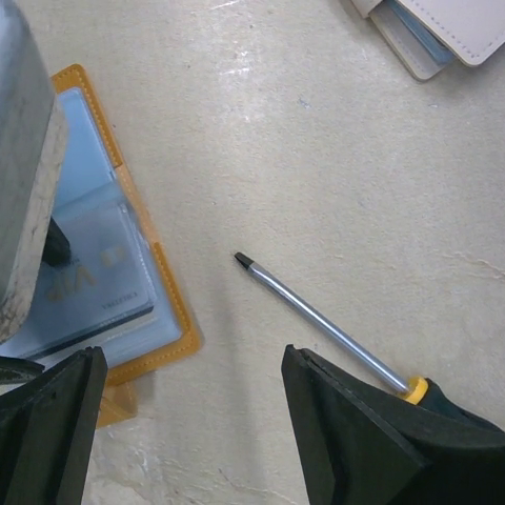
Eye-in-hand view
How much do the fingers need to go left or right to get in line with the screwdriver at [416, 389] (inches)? right: 3.8 inches
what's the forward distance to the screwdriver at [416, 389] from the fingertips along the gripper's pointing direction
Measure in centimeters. 1.2 centimeters
